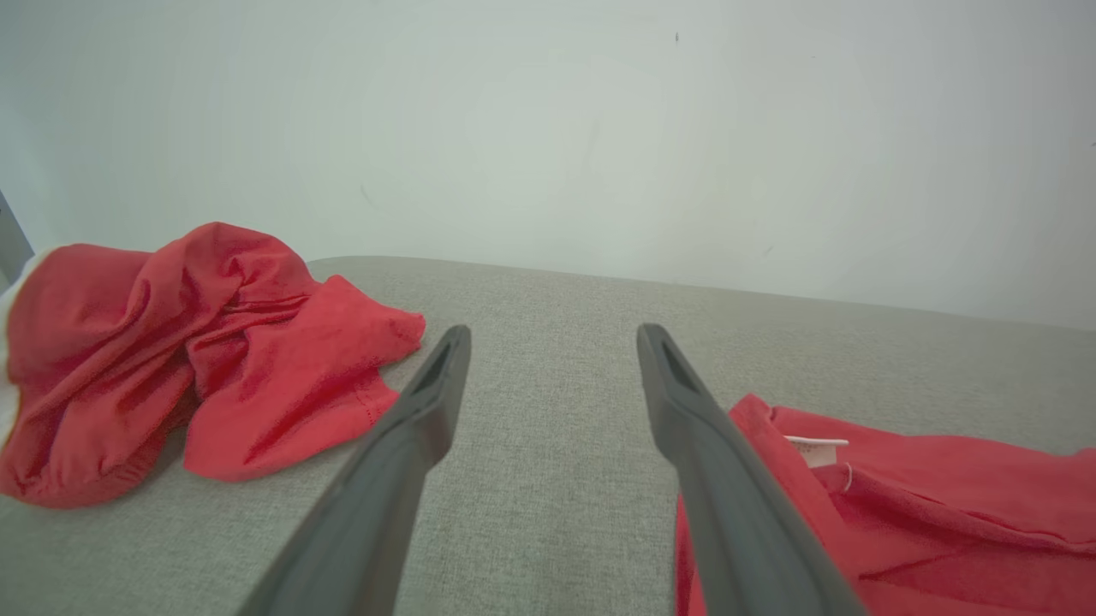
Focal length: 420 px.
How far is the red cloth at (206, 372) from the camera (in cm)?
21.5
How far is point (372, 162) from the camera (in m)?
0.577
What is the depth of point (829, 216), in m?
0.562
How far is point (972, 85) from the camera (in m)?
0.474
